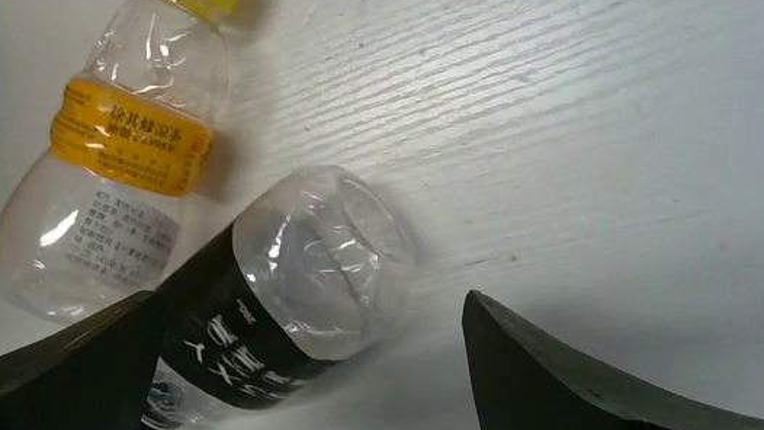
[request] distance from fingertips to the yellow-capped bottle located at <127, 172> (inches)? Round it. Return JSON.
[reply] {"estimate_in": 4}
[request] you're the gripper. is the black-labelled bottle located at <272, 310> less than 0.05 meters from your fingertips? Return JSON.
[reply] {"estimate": true}
